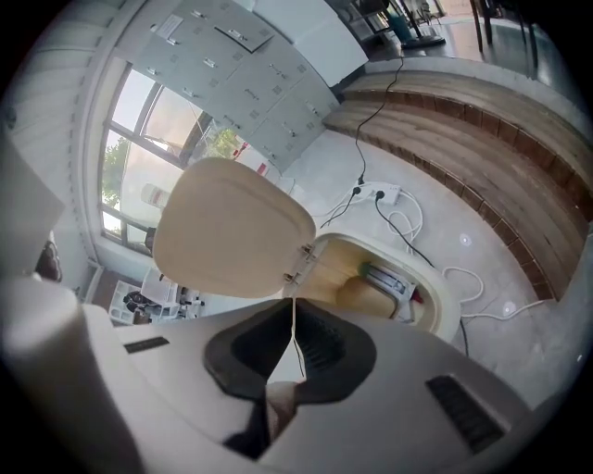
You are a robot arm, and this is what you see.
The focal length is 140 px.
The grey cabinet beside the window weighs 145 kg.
Guess how far the trash bin at (335, 264) is from the lens. [centimetres] No need to be exact.
Answer:
36 centimetres
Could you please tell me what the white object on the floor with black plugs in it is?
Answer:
A power strip
Which is more close to camera, the surface at (393, 231) or the surface at (224, 110)?
Answer:
The surface at (393, 231)
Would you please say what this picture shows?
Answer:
It is a fisheye view from above a gripper, showing an open cream bin on a pale floor in a room with cupboards, a window and curved steps.
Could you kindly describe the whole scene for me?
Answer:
A gripper with dark fingers points towards a cream bin whose lid is open, with a few items inside. Cables and a power strip lie on the pale floor, next to curved wooden steps edged with reddish-brown tiles. Grey cabinets with many handles stand beside a window in the background.
Which one is farther, camera-wise: the surface at (224, 270) or the surface at (179, 153)?
Answer:
The surface at (179, 153)
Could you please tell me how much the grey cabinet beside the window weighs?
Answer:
The grey cabinet weighs 145 kg.
